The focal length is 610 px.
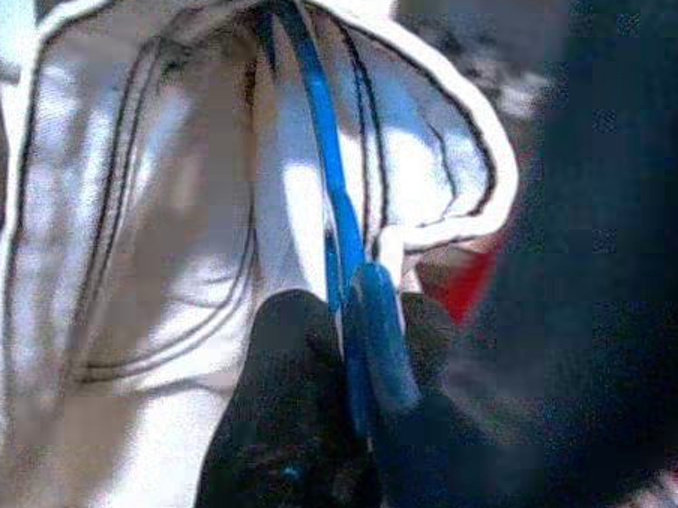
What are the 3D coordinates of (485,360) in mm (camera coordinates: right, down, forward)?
(17, 12, 71)

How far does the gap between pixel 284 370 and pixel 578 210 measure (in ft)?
0.116

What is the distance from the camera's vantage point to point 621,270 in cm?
5.6

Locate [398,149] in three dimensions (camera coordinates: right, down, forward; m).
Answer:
(0.009, -0.016, 0.096)

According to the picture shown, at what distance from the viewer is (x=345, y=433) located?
6.8cm

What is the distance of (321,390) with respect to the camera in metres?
0.068

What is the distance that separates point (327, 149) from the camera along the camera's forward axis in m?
0.092

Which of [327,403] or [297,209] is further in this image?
[297,209]

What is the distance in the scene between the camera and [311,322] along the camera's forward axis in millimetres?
79

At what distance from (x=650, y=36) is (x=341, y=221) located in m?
0.046

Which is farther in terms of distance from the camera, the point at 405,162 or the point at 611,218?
the point at 405,162

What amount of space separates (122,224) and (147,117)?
0.081 ft

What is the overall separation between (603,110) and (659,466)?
35 millimetres

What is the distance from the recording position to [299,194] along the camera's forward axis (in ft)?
0.344

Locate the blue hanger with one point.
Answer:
(327, 128)

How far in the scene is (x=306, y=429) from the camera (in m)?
0.065

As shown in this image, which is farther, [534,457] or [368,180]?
[368,180]

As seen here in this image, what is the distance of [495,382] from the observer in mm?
69
